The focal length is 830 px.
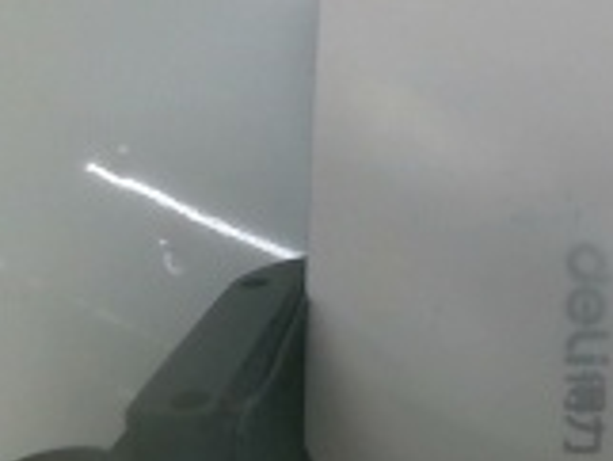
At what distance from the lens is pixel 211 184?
13.3 cm

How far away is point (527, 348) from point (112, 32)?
0.281 feet

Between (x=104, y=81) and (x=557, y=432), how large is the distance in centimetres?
9.0

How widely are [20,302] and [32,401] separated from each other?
15 mm

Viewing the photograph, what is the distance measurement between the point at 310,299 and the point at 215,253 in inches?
1.72

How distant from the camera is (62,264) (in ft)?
0.45

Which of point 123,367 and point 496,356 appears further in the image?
point 123,367

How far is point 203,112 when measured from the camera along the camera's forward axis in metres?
0.13

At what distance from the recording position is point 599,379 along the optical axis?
0.08 m

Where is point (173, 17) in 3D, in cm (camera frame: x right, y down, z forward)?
(-1.9, -3.3, 13.5)

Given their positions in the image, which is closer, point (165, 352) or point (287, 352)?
point (287, 352)

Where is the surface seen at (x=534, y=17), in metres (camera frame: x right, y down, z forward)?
(0.025, -0.023, 0.087)

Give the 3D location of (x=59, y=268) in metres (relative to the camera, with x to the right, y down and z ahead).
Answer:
(-0.037, 0.006, 0.138)

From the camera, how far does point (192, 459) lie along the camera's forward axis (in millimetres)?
71

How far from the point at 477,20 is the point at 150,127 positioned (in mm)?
63

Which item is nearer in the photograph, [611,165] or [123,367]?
[611,165]

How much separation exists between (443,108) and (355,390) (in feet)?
0.10

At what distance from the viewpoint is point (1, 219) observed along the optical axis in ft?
0.46

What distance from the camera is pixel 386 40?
0.300 ft

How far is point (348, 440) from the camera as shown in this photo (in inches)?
3.51

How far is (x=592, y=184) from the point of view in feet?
0.28
